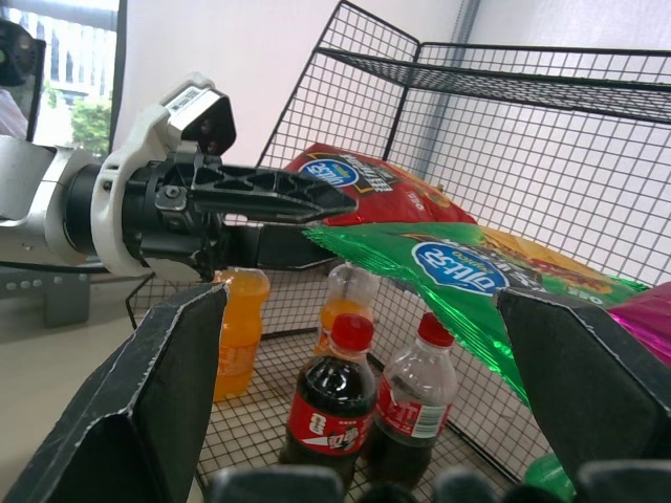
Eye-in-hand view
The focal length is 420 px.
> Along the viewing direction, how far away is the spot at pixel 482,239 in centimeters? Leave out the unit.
28.8
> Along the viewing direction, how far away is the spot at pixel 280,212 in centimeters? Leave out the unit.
17.5
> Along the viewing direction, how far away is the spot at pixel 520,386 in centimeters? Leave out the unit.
14.5
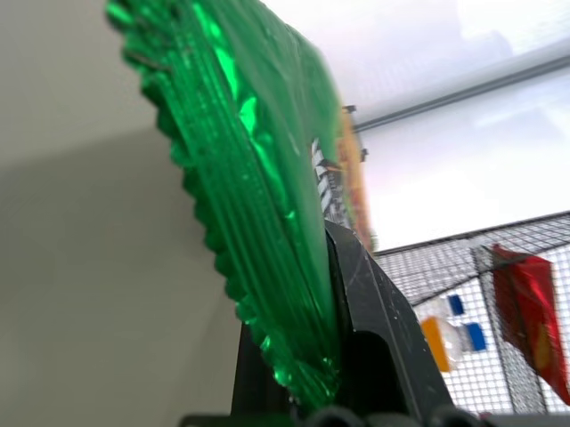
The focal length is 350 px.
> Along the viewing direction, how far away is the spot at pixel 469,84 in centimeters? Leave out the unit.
79.8
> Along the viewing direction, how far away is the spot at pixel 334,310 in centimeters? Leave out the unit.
6.3
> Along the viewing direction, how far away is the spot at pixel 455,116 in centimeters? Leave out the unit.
80.3
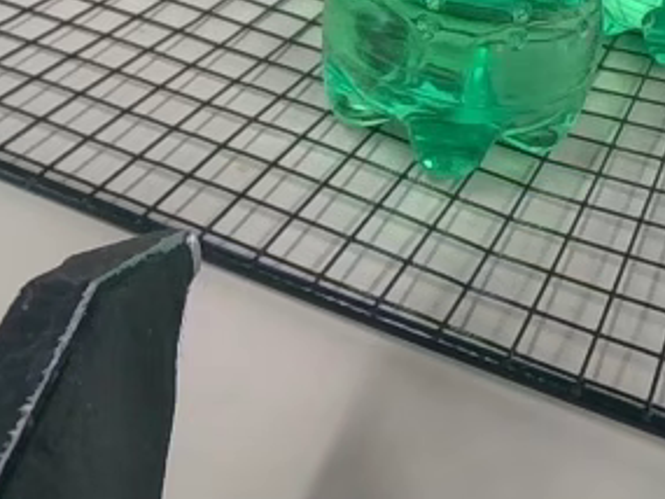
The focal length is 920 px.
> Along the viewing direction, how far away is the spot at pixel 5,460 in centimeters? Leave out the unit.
6.5
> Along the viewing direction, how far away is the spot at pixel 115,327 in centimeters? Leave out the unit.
8.2
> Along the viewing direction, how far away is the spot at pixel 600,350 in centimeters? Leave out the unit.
17.3
